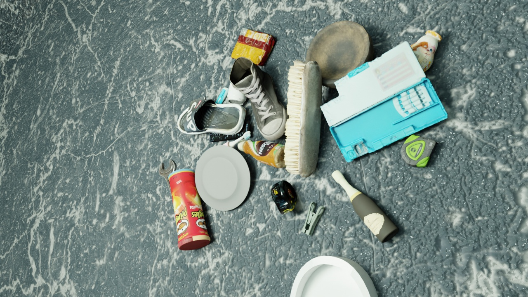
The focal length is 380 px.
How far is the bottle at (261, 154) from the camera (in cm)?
98.6
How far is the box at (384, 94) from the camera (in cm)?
80.9
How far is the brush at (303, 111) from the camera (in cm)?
87.9
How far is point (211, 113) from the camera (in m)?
1.07
